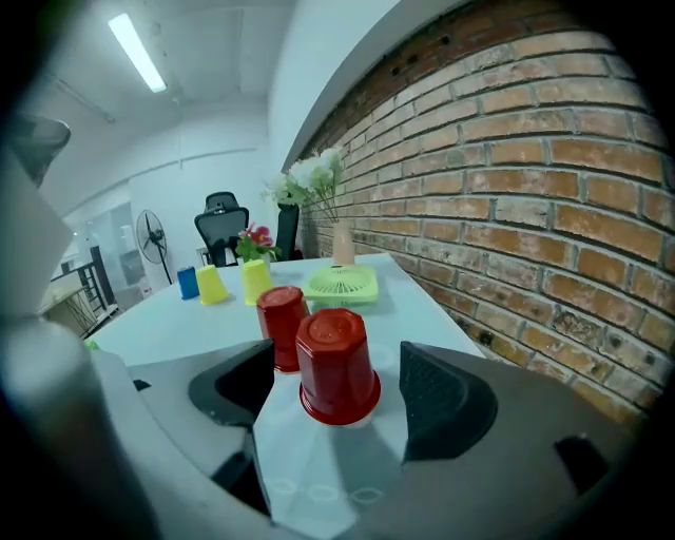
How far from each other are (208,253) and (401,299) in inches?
78.45

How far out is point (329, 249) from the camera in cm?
108.7

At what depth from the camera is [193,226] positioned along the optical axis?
1.95 m

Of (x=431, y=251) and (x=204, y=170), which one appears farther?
(x=204, y=170)

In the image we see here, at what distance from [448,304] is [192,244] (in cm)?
309.6

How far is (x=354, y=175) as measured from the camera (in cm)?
64.7

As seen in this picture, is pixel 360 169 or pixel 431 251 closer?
pixel 431 251

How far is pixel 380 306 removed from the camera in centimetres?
25.4

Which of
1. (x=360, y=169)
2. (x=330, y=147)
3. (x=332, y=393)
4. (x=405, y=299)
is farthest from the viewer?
(x=330, y=147)

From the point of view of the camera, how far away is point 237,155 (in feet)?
6.44

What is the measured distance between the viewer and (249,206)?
2260 mm

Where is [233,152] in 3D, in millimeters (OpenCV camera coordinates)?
(-1639, -1805, 1919)

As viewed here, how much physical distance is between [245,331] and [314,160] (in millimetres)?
330

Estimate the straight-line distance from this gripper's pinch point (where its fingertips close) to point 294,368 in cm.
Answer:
7.7

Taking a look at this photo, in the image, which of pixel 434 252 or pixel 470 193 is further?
pixel 434 252

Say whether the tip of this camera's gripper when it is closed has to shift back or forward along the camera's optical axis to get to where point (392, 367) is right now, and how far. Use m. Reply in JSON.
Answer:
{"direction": "forward", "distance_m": 0.037}

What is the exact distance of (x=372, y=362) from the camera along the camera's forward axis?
6.06 inches

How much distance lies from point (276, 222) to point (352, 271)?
2.53 metres

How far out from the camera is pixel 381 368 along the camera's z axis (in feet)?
0.47

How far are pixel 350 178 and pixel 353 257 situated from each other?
1.578ft

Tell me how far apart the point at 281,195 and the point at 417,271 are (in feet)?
1.44

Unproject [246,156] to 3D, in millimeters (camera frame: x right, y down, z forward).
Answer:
(-1452, -1753, 2025)

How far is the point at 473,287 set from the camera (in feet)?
1.03

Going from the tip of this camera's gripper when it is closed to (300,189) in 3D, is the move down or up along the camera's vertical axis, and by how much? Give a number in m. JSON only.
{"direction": "up", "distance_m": 0.229}

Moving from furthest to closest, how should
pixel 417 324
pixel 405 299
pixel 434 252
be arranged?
pixel 434 252 → pixel 405 299 → pixel 417 324

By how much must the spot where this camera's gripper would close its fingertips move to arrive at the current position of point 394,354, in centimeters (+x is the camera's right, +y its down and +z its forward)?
(7.0, 4.5, 5.2)

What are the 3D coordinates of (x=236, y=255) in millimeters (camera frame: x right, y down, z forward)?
(-1008, -113, 1433)
